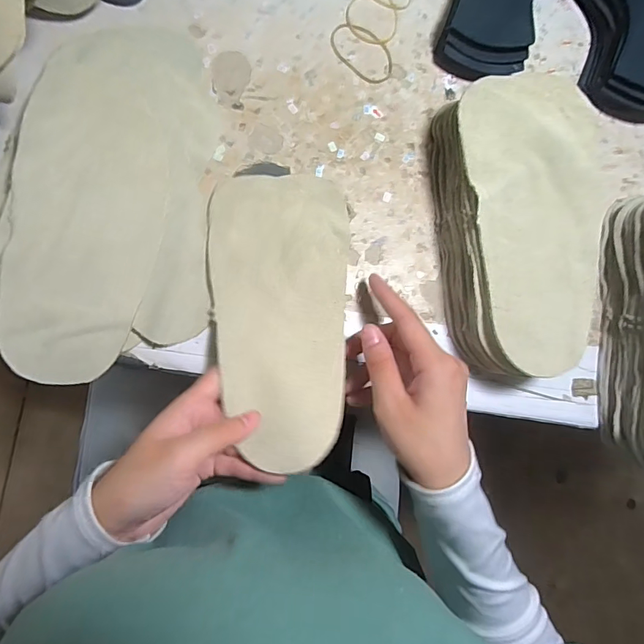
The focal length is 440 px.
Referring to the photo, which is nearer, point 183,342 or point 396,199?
point 183,342

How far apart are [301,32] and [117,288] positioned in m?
0.241

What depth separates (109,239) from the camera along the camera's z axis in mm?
288

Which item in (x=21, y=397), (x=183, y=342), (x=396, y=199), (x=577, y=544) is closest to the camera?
(x=183, y=342)

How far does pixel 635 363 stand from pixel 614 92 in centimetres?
21.7

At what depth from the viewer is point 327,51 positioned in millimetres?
343

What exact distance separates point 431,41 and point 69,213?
307mm

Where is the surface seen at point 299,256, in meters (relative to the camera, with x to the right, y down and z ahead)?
(-0.017, -0.047, 0.318)

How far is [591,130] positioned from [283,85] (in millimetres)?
231

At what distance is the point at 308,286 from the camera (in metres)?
0.316

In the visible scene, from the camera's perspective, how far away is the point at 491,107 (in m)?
0.307

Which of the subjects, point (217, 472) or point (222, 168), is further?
point (222, 168)

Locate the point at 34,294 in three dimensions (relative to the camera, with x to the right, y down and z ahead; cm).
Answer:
(-18.3, -1.7, 27.9)

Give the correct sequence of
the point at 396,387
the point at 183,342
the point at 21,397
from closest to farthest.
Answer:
the point at 396,387 → the point at 183,342 → the point at 21,397

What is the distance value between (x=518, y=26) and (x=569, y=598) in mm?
1441

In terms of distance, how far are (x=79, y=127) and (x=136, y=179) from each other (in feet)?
0.153

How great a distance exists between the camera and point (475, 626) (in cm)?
31.4

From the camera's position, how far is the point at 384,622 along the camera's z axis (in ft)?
0.637

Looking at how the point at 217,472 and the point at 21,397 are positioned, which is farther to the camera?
the point at 21,397

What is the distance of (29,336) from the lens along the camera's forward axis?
0.280m

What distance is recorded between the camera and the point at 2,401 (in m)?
1.074

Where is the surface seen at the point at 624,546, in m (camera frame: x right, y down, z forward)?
(0.874, 0.649, 1.269)

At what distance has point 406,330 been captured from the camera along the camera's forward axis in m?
0.286
